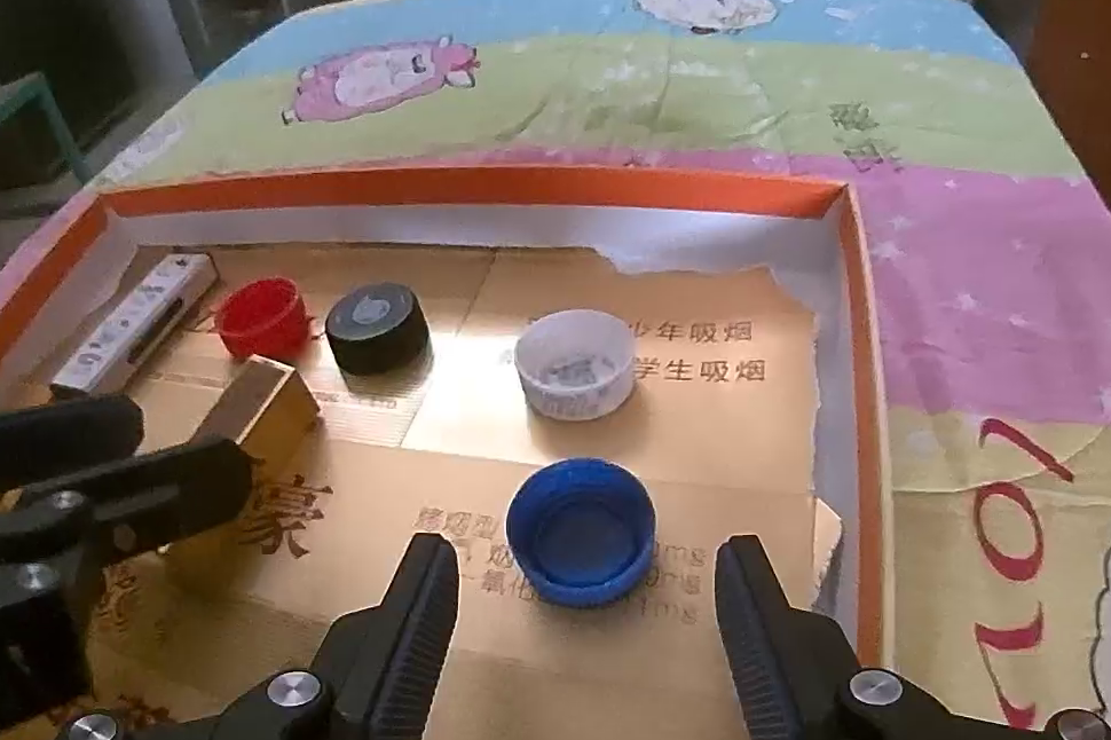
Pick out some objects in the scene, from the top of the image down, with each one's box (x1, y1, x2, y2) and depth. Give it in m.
- red bottle cap: [215, 277, 308, 360], 0.212 m
- black bottle cap: [325, 283, 430, 376], 0.193 m
- white bottle cap: [514, 309, 635, 422], 0.179 m
- blue bottle cap: [506, 458, 655, 607], 0.147 m

